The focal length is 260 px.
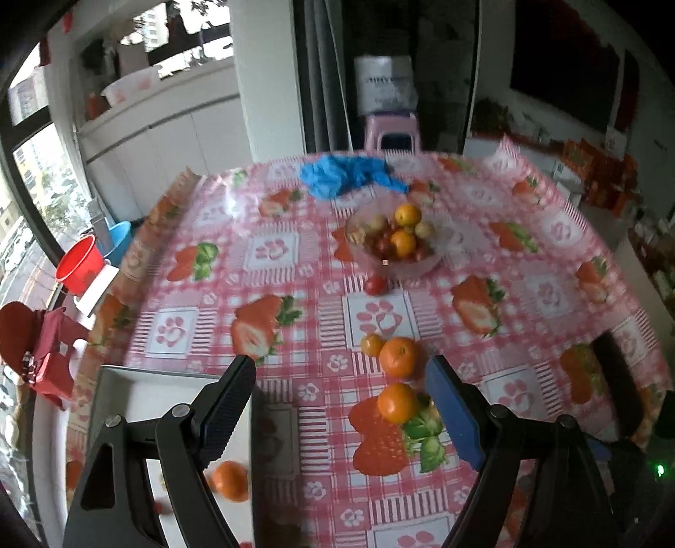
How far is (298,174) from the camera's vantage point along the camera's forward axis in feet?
1.602

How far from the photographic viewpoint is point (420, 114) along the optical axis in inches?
53.32

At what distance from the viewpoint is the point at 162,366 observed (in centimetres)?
24.3

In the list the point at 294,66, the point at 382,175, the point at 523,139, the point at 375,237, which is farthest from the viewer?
the point at 523,139

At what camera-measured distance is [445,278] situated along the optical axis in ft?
1.004

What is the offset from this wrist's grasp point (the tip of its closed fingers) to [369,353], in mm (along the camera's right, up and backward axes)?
(28, -28, -113)

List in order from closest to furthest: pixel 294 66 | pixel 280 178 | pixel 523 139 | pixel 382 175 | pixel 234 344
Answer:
pixel 234 344 < pixel 382 175 < pixel 280 178 < pixel 294 66 < pixel 523 139

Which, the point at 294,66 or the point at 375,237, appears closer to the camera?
the point at 375,237

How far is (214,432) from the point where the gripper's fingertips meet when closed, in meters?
0.076

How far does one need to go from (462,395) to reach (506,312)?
246 millimetres

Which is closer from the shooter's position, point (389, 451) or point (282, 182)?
point (389, 451)

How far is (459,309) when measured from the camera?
0.909 feet

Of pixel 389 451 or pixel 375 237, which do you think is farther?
pixel 375 237

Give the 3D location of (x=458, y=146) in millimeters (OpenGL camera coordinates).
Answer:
(852, 1026, -1539)

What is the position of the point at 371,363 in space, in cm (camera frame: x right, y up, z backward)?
(3.0, -7.4, -24.5)

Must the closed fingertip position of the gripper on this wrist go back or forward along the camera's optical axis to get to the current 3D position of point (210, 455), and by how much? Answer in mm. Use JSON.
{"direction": "back", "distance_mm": 68}

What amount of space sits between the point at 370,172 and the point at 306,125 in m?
0.859

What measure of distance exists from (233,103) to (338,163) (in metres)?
0.984

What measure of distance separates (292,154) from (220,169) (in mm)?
438

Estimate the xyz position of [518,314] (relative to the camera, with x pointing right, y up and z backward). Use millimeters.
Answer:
(220, -32, -266)

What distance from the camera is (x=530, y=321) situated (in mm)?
259

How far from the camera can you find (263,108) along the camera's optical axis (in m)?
0.944

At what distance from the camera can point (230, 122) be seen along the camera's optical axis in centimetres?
103.3

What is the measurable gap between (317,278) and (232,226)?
19.2 cm

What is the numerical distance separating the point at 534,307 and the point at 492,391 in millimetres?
141

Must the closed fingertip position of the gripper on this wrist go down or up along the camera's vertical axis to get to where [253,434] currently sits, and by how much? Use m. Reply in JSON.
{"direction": "down", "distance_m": 0.087}

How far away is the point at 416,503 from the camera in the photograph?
158 mm
